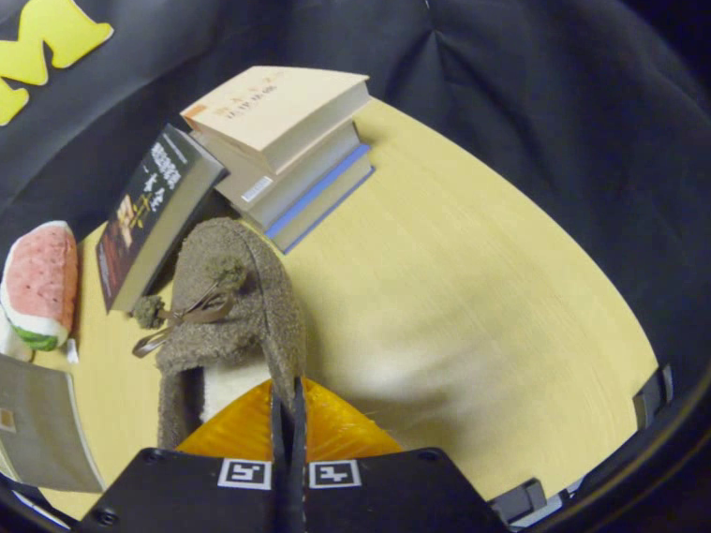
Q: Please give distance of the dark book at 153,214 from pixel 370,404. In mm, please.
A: 332 mm
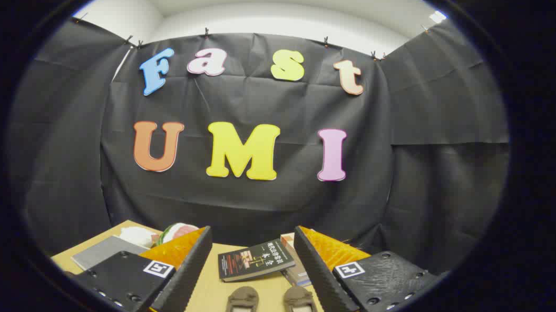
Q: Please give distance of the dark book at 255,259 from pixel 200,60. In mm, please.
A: 1161 mm
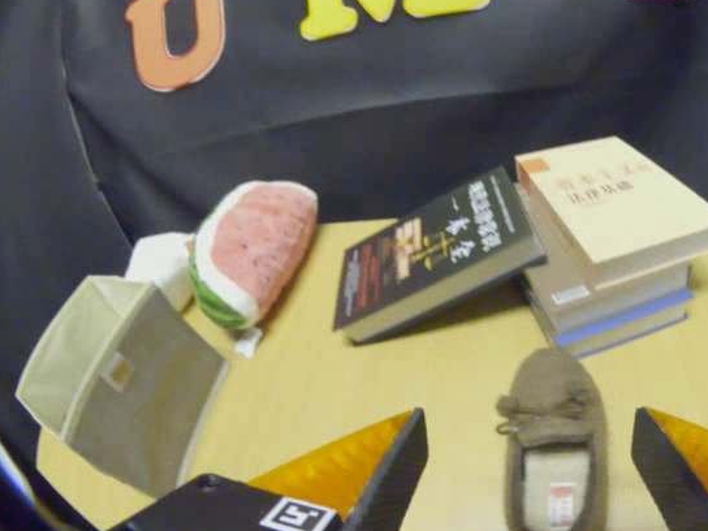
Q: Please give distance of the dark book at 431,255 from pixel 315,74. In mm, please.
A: 499 mm
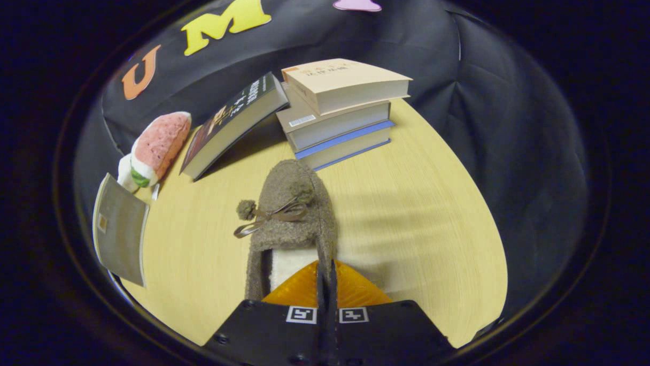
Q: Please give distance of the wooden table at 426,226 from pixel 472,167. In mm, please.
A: 594 mm
